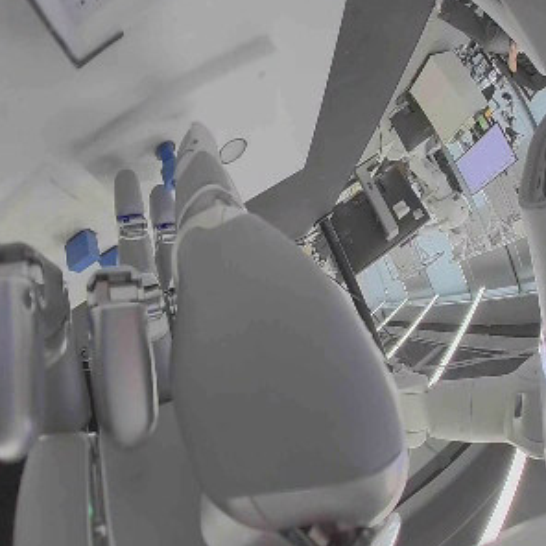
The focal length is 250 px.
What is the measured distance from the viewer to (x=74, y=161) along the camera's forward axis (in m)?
0.094

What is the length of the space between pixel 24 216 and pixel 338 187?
0.446 meters

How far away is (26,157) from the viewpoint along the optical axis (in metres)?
0.072

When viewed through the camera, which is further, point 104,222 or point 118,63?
point 104,222

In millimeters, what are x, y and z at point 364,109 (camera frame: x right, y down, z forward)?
(102, -135, 235)

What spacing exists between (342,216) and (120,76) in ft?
4.675

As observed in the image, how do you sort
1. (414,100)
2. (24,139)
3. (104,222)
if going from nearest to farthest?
(24,139) < (104,222) < (414,100)

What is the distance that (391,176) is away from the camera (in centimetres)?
141.1

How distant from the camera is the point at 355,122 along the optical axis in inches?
9.86

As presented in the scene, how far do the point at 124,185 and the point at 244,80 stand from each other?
0.081 metres

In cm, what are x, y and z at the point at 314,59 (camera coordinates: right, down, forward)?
(3.0, -10.6, 13.3)

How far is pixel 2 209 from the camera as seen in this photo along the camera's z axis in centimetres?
7.9

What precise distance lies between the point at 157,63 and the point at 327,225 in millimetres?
538

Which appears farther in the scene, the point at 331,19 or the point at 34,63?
the point at 331,19

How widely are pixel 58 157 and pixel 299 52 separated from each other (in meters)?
0.140

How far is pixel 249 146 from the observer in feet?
0.576

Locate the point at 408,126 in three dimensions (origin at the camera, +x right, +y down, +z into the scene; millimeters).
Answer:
(1445, -1152, 2216)

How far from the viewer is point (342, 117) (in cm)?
22.6

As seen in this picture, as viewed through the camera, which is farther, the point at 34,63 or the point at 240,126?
the point at 240,126

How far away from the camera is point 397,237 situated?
127.1 cm

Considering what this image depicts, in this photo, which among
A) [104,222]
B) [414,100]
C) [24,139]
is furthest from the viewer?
[414,100]

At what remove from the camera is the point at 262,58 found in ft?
0.366
